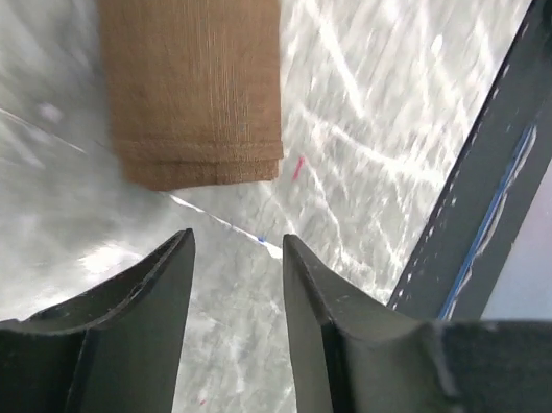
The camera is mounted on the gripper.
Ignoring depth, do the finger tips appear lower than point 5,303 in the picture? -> No.
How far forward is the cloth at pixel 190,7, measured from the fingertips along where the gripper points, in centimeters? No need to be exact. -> The cloth at pixel 190,7: 7 cm.
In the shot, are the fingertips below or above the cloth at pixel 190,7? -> The fingertips appear below the cloth at pixel 190,7 in the shot.
